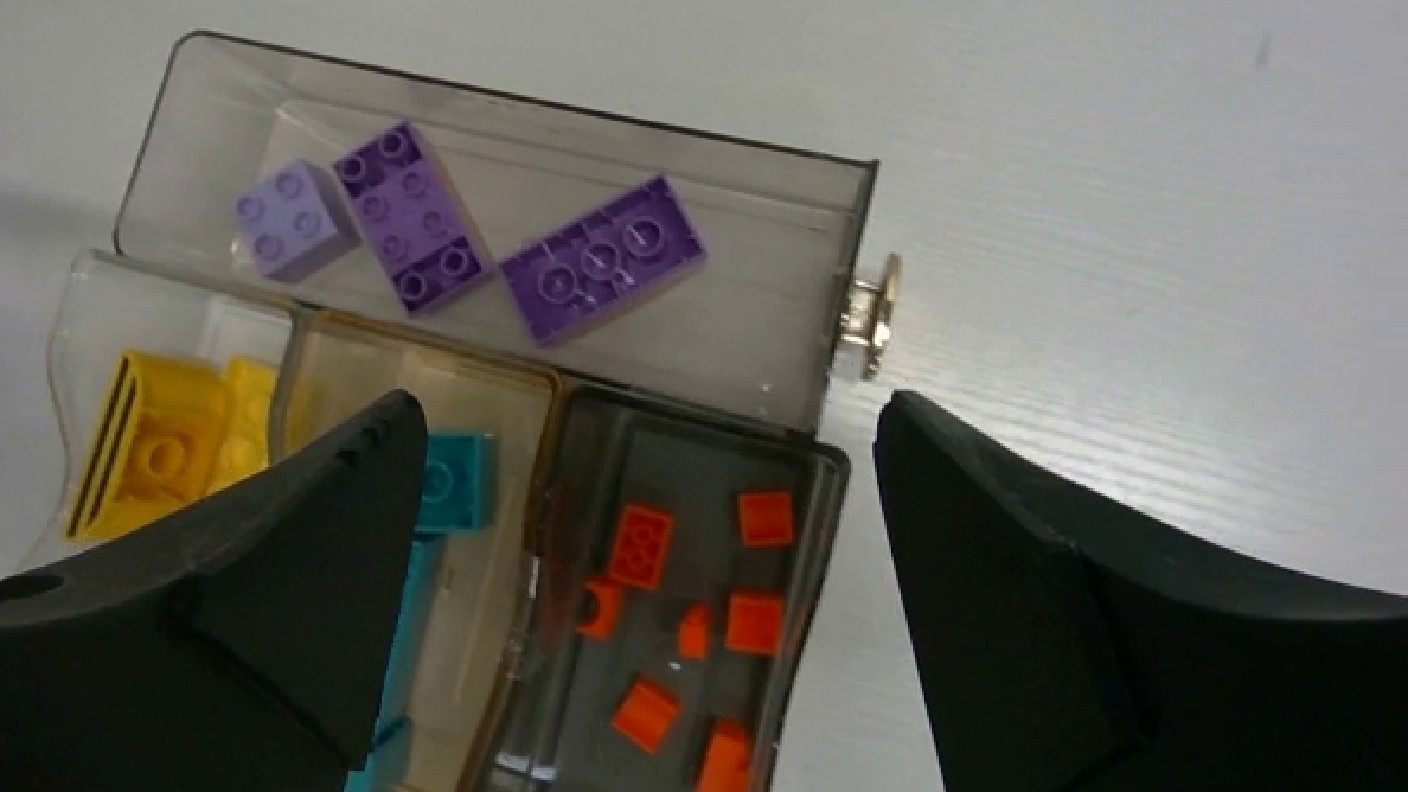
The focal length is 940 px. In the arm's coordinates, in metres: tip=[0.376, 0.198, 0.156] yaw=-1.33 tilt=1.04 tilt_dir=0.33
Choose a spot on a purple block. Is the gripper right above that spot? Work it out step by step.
Purple block: pixel (626, 250)
Spot straight below the gripper: (712, 429)
Offset right in the picture ≈ -0.032 m
Offset up in the picture ≈ 0.060 m
Picture right, in the arm's axes = (cos(yaw), sin(yaw)) = (cos(-1.33), sin(-1.33)) = (0.238, -0.971)
Picture up, in the arm's axes = (-sin(yaw), cos(yaw)) = (0.971, 0.238)
Move = offset right · picture right + offset up · picture up = -0.032 · (0.238, -0.971) + 0.060 · (0.971, 0.238) = (0.051, 0.045) m
Target = tip + move = (0.376, 0.198) + (0.051, 0.045) = (0.427, 0.243) m
Distance to move = √(0.051² + 0.045²) = 0.068 m
Lined up (within 0.02 m)? 0.068 ≥ 0.02, so no
